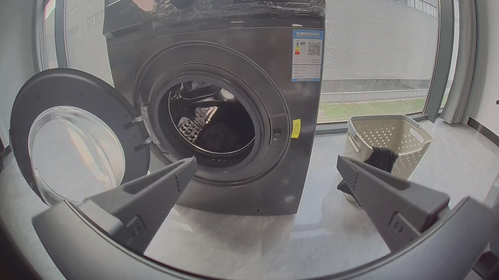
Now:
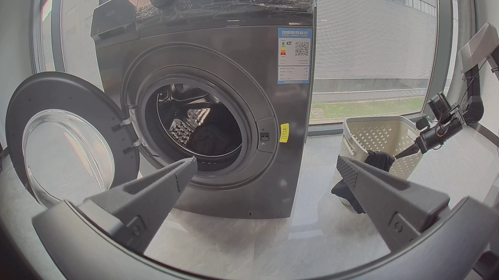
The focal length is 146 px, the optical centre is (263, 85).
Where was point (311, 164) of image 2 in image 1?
[316, 162]
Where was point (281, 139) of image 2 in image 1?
[292, 135]
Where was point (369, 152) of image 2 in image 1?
[374, 148]
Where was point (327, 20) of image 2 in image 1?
[330, 20]
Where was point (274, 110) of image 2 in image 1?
[287, 106]
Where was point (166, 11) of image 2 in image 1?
[184, 10]
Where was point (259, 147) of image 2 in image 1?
[271, 143]
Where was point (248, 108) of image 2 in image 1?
[263, 104]
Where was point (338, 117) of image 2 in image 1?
[340, 117]
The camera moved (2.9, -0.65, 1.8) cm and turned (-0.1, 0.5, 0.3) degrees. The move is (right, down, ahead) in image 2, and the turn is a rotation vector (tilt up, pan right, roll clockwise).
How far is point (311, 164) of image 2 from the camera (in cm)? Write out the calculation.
In image 1: (316, 162)
Lens distortion: too large to triangulate
Depth by eye: about 78.7 cm
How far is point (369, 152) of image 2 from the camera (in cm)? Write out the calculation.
In image 1: (374, 148)
Lens distortion: too large to triangulate
Depth by eye: about 39.0 cm
